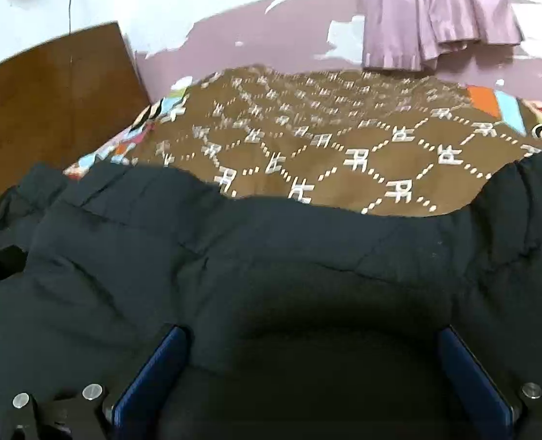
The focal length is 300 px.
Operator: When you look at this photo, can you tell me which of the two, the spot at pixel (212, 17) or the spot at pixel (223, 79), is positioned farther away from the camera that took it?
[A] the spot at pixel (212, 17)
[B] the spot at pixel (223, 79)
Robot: A
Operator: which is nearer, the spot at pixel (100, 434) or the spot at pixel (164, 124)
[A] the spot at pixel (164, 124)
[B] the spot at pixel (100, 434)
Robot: B
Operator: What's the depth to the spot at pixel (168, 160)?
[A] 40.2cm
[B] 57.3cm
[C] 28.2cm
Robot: A
